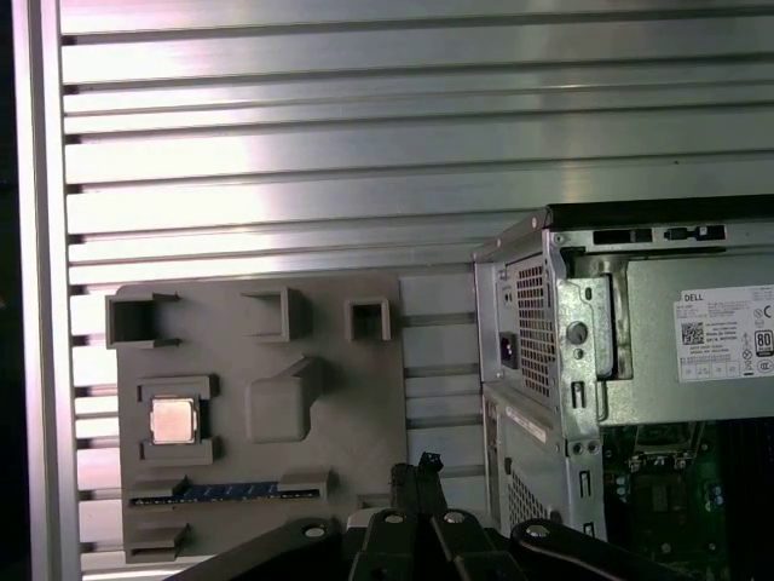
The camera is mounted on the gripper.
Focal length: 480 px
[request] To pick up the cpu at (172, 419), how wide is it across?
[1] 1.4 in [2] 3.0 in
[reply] [1] 1.4 in
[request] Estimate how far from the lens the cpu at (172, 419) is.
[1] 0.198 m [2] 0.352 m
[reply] [2] 0.352 m
